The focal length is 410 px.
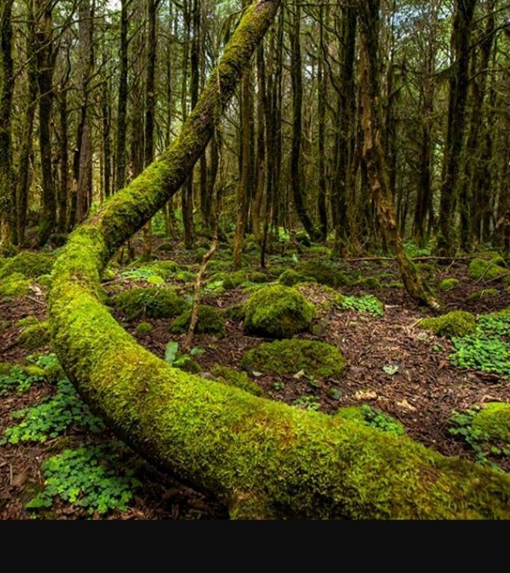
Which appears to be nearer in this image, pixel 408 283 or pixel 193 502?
pixel 193 502

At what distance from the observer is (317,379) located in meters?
4.41

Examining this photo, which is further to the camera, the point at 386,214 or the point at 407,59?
the point at 407,59

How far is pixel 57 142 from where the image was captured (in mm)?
13322

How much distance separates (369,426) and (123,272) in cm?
603

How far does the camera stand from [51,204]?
11.2 meters

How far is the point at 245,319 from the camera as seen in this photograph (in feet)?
18.1

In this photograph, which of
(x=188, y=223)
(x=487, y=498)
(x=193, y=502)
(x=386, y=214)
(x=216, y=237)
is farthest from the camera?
(x=188, y=223)

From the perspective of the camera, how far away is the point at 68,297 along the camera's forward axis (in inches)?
137

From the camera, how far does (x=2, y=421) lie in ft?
10.8

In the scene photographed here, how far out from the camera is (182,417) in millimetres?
2551

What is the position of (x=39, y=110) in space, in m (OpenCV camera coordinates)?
(-5.99, -4.85, 10.17)

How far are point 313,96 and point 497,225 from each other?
8.41 meters

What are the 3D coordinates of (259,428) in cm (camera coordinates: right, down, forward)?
(1, 77, 242)

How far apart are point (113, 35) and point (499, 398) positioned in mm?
13851

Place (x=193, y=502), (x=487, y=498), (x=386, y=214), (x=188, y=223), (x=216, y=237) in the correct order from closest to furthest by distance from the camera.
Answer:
1. (x=487, y=498)
2. (x=193, y=502)
3. (x=216, y=237)
4. (x=386, y=214)
5. (x=188, y=223)

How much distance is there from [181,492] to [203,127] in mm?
3693

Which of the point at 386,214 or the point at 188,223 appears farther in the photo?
the point at 188,223

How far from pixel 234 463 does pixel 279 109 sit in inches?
384

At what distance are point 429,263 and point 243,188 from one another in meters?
4.95

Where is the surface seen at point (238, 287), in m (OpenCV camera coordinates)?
(-0.32, -0.01, 7.43)

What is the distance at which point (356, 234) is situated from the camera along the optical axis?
9.71 metres

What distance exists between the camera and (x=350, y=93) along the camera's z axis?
357 inches
